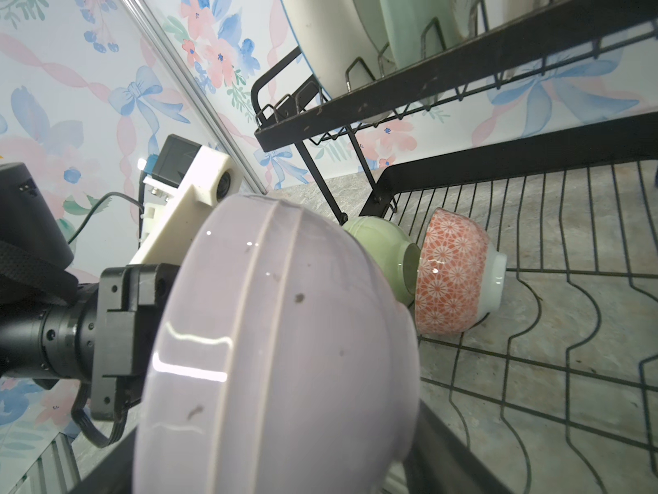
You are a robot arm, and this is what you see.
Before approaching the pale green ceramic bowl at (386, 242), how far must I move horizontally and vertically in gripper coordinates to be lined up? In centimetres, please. Right: 9.8 cm, down: 3.1 cm.
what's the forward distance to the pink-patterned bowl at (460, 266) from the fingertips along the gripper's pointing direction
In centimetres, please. 12.4 cm.
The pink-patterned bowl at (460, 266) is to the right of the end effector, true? Yep.
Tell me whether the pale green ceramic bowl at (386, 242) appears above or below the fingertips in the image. Above.
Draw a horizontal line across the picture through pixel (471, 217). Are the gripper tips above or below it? Below.
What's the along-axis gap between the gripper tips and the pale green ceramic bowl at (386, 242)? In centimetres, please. 18.3 cm.
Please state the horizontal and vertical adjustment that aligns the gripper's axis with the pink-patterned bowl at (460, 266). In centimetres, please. Right: 13.7 cm, down: 2.2 cm.
